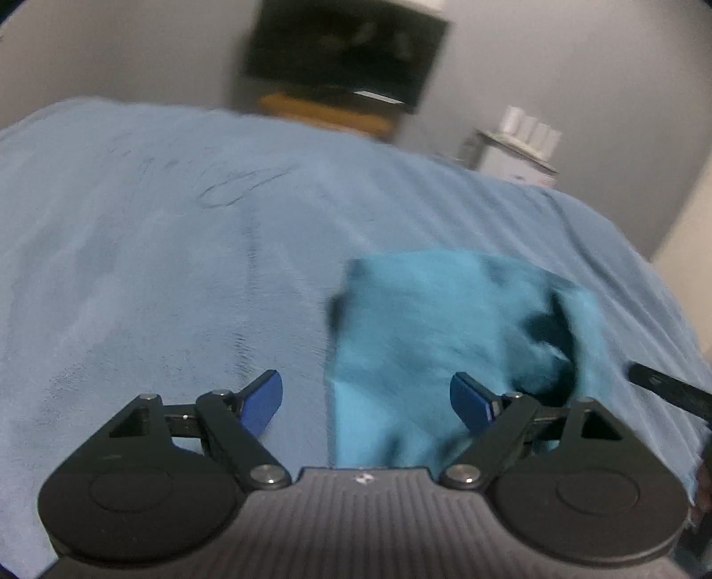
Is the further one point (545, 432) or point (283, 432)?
point (283, 432)

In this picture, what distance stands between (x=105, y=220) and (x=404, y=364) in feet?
1.039

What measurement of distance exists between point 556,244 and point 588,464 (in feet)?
1.874

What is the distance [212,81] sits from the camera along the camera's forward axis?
1409 mm

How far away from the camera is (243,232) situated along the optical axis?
30.5 centimetres

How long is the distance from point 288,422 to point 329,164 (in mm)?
385

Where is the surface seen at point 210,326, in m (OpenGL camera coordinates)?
(-0.105, -0.020, -0.221)

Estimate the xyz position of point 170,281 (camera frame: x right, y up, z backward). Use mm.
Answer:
(-151, 14, -237)

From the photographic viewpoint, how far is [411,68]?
1.360 m

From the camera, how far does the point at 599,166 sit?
172.4 centimetres

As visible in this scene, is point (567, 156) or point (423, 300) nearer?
point (423, 300)

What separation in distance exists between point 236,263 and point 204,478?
24.1 centimetres

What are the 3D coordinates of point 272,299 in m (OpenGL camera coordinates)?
(-0.067, 0.000, -0.258)

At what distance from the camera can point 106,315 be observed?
19.3 centimetres

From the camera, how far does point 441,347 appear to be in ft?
0.731

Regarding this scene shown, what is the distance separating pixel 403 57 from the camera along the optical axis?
1322 millimetres

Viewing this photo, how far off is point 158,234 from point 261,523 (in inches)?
11.78

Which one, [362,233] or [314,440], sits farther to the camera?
[362,233]

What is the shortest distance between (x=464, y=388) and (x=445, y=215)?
37.7 cm

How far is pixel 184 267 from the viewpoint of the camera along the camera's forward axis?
0.252m

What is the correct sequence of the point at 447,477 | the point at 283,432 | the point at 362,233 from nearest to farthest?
the point at 447,477, the point at 283,432, the point at 362,233

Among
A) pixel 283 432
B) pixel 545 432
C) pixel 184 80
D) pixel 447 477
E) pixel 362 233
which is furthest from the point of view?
pixel 184 80

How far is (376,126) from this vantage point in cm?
144.5
